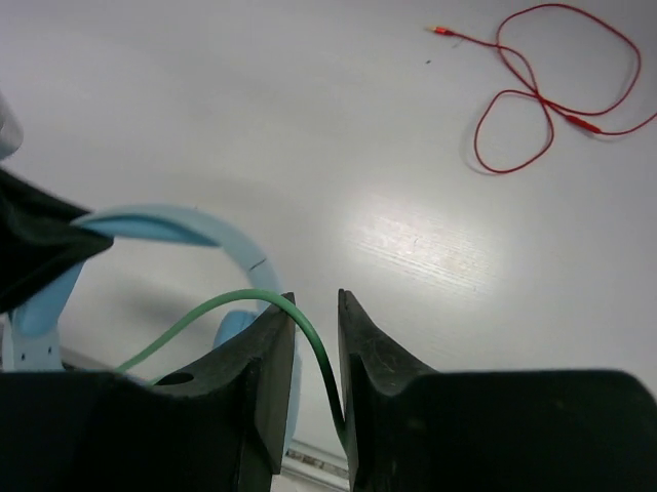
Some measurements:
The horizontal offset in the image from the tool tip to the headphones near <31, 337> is 19.1 centimeters left.
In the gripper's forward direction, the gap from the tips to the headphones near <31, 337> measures 4.4 centimeters.
